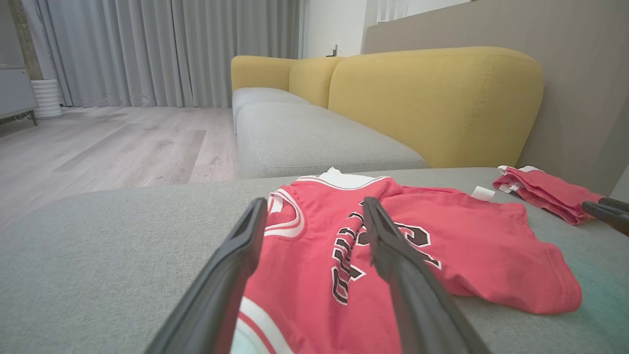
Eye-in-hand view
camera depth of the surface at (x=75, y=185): 110.0 centimetres
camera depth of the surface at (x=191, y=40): 290.8 centimetres
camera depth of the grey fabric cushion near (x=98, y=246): 24.5 centimetres
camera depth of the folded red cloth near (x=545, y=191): 38.5 centimetres
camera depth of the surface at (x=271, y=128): 84.4 centimetres
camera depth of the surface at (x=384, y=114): 103.9 centimetres
